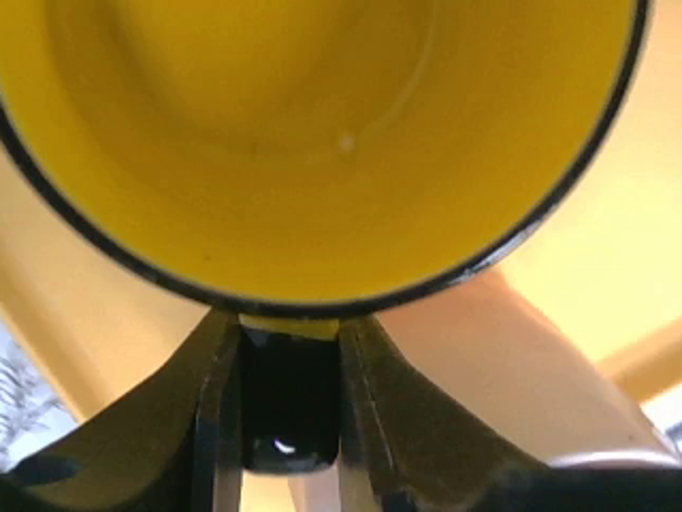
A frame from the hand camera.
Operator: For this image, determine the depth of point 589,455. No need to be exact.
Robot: 17 centimeters
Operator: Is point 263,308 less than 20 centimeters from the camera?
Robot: yes
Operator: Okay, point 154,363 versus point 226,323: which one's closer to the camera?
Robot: point 226,323
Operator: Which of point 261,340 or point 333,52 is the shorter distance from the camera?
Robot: point 261,340
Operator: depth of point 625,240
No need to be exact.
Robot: 26 centimeters
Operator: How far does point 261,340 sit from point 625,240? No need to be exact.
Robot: 16 centimeters
